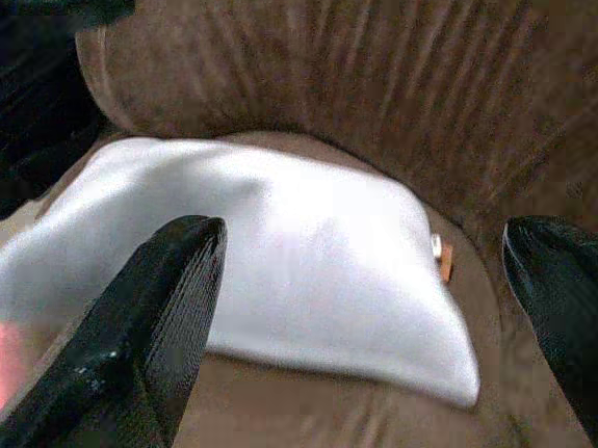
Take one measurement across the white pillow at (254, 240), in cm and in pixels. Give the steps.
True size ~ 21.1 cm
Opposite edges: (233, 354), (272, 151)
Size in pixels = sqrt((272 - 233)**2 + (354 - 151)**2) = 207 px
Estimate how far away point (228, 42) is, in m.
0.588
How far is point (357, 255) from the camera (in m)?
0.391
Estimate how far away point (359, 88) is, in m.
0.586
